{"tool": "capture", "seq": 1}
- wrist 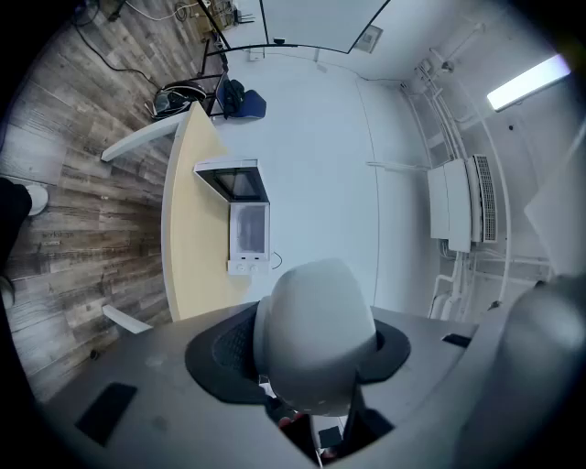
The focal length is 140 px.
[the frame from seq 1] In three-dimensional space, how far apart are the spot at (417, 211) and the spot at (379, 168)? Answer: approximately 0.74 m
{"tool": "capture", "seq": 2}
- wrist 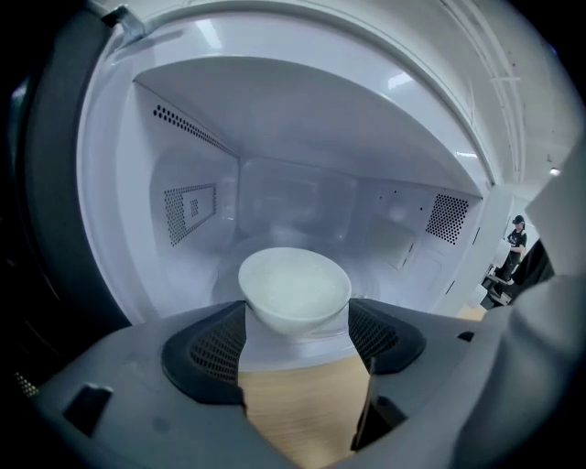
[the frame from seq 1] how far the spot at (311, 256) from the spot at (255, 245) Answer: approximately 0.69 m
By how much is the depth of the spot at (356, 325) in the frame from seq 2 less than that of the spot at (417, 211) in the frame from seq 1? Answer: 1.32 m
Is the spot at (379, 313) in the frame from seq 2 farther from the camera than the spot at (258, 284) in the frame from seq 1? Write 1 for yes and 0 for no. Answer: 0
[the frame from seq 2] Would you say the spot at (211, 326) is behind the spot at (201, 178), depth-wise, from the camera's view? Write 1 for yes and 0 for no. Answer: 0
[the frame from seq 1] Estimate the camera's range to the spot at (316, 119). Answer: approximately 1.28 m
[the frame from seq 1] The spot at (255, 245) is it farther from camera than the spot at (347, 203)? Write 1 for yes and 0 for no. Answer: 0
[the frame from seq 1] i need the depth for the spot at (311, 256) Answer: approximately 1.31 m
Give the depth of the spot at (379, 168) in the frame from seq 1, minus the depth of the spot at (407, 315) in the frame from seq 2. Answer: 1.29 m
